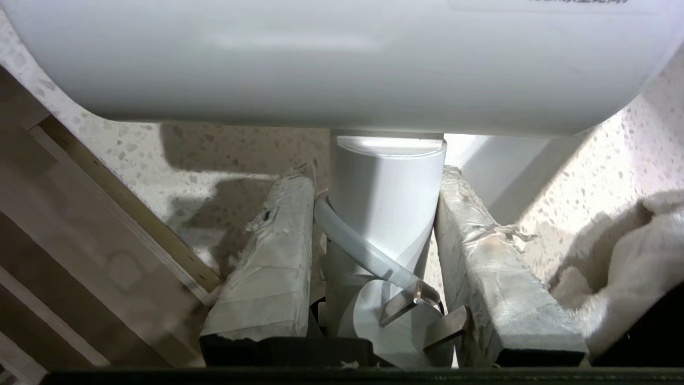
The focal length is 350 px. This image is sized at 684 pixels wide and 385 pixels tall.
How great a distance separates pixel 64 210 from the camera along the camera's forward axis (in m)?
0.642

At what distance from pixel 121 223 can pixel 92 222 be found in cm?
4.9

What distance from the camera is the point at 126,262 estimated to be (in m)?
0.666

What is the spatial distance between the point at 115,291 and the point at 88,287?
4.8 centimetres

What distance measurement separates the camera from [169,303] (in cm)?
68.2

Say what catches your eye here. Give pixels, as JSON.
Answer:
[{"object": "barrel", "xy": [342, 59]}]

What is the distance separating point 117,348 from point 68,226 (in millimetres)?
248

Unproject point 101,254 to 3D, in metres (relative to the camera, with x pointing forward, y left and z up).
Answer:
(0.656, 0.470, -0.114)

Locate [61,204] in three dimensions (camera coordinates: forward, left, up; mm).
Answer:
(642, 537, -18)

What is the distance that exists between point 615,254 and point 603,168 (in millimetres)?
64

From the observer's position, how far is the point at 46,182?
637 mm

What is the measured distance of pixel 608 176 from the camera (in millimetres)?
230

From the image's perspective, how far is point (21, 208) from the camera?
0.625 meters

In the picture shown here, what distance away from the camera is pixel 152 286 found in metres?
0.675

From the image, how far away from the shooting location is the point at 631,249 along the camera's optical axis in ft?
0.754
